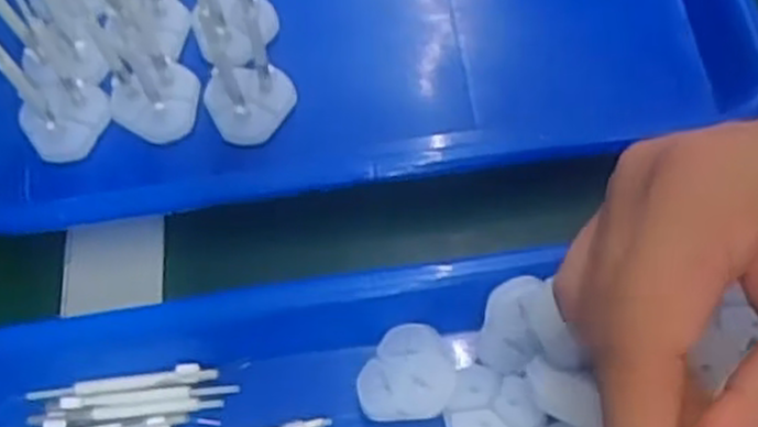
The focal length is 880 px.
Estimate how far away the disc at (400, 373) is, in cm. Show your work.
Opposite edges: (356, 380), (456, 380)
Physical span ≈ 3.6 cm
Span in pixels = 456 - 356 = 100 px
Distance = focal length · physical span / span in pixels = 880 · 3.6 / 100 = 31.7 cm
